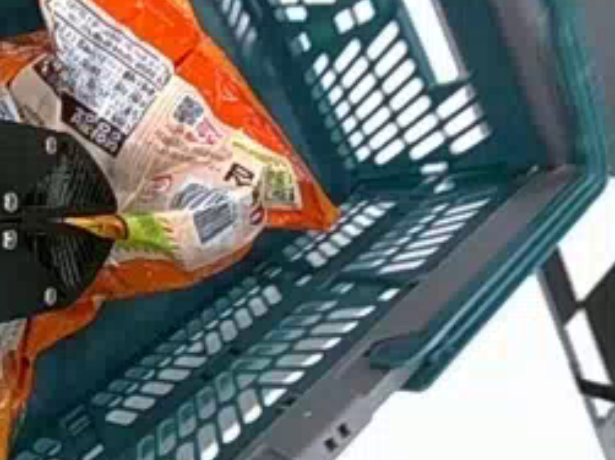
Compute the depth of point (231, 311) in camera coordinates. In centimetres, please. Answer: 25.7
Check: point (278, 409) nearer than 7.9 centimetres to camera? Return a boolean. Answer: False
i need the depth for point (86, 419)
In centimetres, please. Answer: 22.9
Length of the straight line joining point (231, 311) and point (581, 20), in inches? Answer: 76.3
